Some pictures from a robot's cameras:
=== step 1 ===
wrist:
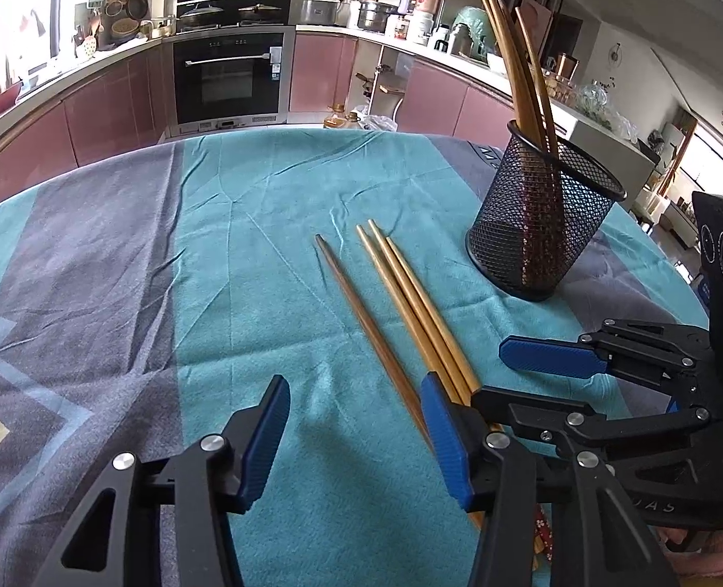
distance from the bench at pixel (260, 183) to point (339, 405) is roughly 0.181 m
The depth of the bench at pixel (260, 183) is 0.231 m.
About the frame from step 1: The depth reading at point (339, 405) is 0.132 m.
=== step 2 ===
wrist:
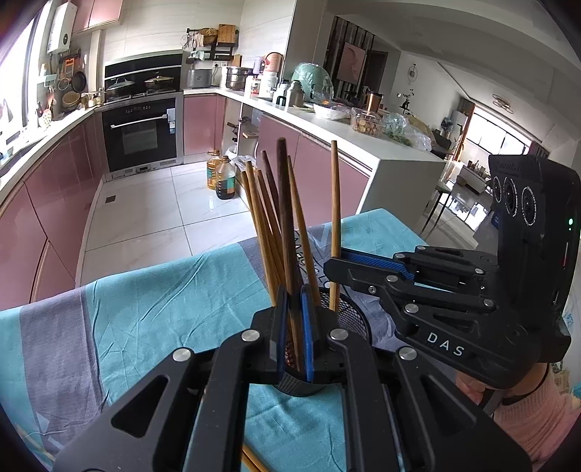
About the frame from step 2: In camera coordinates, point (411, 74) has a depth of 3.248 m.
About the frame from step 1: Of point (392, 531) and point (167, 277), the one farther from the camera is point (167, 277).
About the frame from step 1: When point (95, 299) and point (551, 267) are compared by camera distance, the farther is point (551, 267).
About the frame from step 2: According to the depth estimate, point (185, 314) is 0.244 m from the camera.
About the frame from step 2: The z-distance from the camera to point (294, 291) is 0.115 m.
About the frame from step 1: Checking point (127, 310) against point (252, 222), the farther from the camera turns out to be point (252, 222).
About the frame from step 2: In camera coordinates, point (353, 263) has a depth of 0.142 m.
